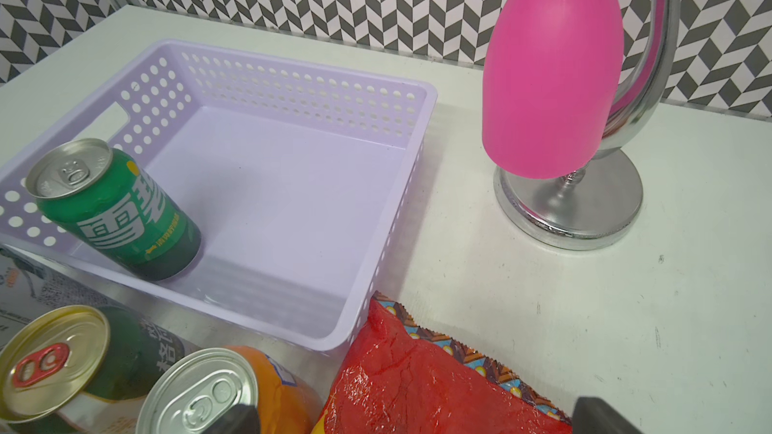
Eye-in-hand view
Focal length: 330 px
Where does the orange can at 217,379 sit laterally compared with the fingertips? Tell me briefly.
Answer:
8.9 centimeters to the left, roughly.
Which ways, and how much each, should the gripper shift so its fingertips land on the red snack bag at 434,427? Tell me briefly.
Answer:
Go 2.3 centimeters to the right, 11.8 centimeters down and 7.3 centimeters forward.
how far is the lilac basket at 281,146 away from the gripper tips
Tell me briefly.
Answer:
I'd put it at 34.7 centimeters.
Compute the depth of the green can at 94,193 in camera coordinates. Tell me briefly.
Answer:
Its depth is about 22.7 centimeters.
how far left or right do the fingers have to go to be in line with the green can at 94,193
Tell me briefly.
Answer:
Just about 21.3 centimeters to the left.
If the gripper moves 3 centimeters in the direction it points, is it still short of the orange can at 217,379, or not? Return a boolean.
Answer:
true
In the wrist image, what vertical offset does the green can at 94,193 have from the end effector's pointing axis? Tell me briefly.
Answer:
Estimate: 0.4 centimeters up.
